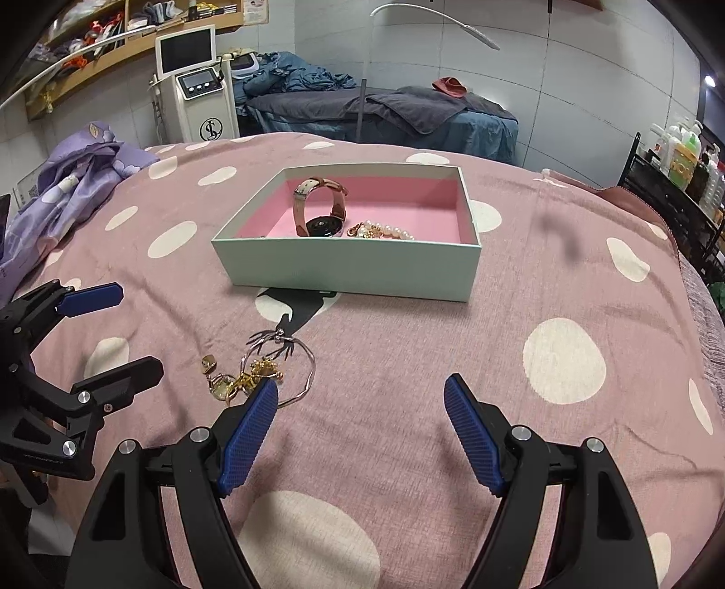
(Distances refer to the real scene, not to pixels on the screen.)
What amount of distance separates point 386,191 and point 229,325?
0.694 feet

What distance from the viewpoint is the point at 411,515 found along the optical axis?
3.83 inches

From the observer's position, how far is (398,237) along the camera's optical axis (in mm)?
251

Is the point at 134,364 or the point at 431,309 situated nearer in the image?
the point at 134,364

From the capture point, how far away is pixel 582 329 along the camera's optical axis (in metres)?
0.16

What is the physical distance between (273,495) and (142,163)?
2.392 ft

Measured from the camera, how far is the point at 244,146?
471mm

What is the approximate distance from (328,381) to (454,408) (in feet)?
0.26

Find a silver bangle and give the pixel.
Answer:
(297, 367)

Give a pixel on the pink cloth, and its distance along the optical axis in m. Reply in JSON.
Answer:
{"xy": [543, 295], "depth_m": 0.185}

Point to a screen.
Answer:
(198, 79)

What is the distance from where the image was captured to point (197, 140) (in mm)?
1059

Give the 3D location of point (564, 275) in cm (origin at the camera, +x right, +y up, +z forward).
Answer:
(17.7, 2.6, 19.6)

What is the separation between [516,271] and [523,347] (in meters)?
0.08

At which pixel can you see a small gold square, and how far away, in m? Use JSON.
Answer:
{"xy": [209, 362], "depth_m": 0.167}

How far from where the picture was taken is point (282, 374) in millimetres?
161

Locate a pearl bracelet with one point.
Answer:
(385,231)

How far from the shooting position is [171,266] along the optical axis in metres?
0.23

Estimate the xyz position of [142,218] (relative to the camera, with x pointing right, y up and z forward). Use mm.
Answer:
(-337, 133, 313)

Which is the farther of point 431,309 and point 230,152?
point 230,152

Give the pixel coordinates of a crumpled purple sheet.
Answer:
(76, 181)

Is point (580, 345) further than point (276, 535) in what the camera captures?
Yes

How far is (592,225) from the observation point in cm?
24.3
